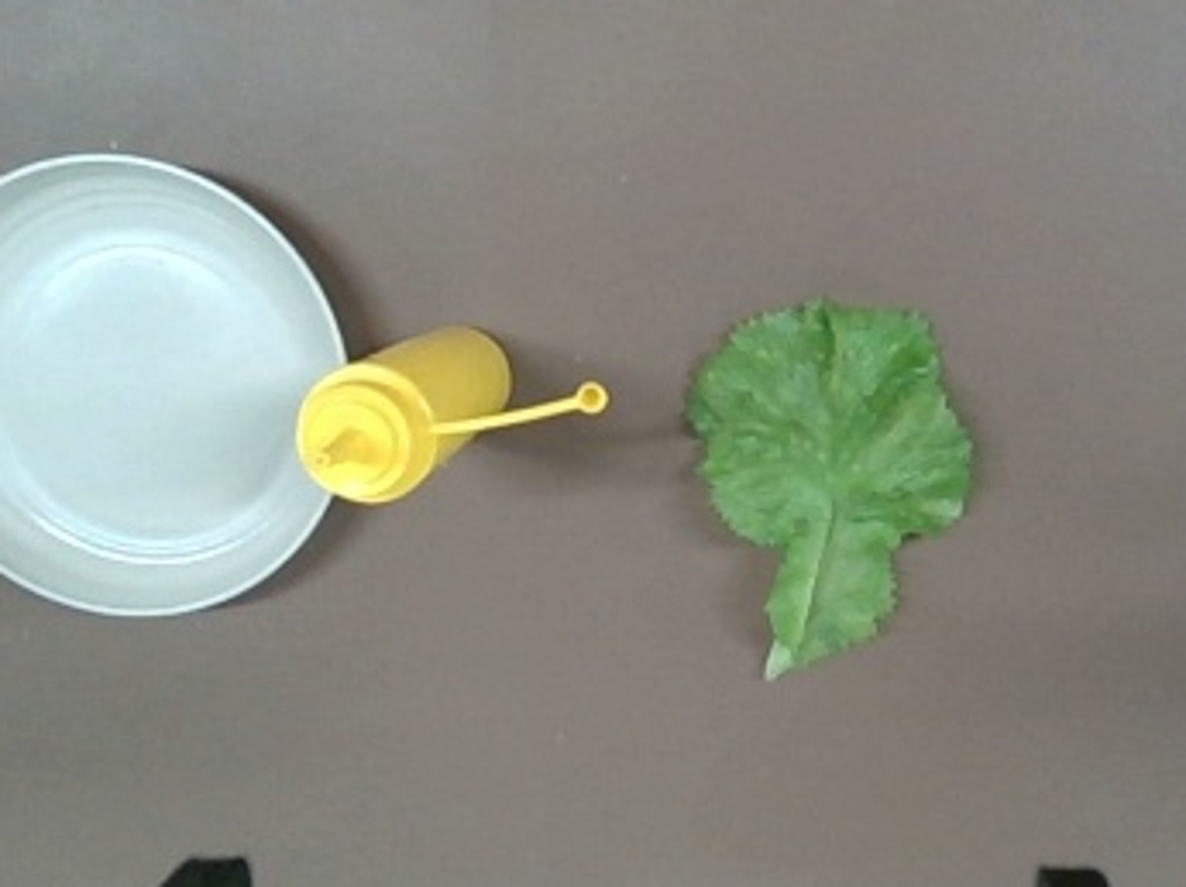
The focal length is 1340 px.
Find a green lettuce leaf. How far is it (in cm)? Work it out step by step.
Location: (840, 452)
Endpoints: (789, 310), (887, 614)
Size in pixels = √((887 - 789)² + (614 - 310)²) = 319 px
Real size ≈ 14.1 cm
Depth = focal length × real size / size in pixels = 1340 × 14.1 / 319 = 59.2 cm
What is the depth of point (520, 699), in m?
0.610
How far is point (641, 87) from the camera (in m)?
0.561
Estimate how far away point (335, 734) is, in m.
0.615
